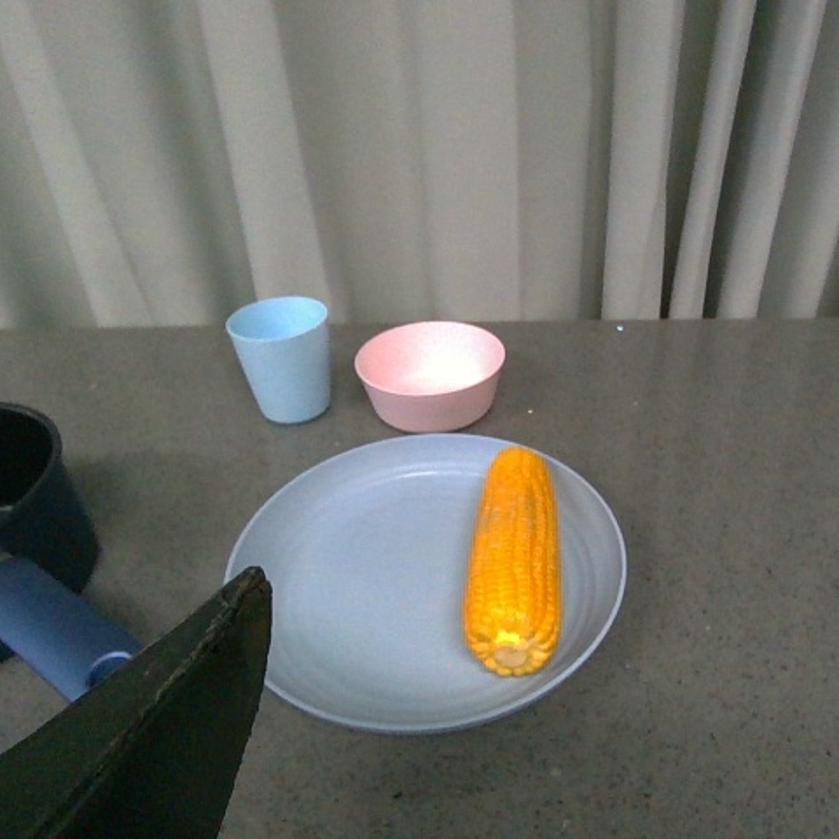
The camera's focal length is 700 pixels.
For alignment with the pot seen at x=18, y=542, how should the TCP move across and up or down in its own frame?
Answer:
left by 26 cm, down by 16 cm
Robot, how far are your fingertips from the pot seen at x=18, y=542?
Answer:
37 cm
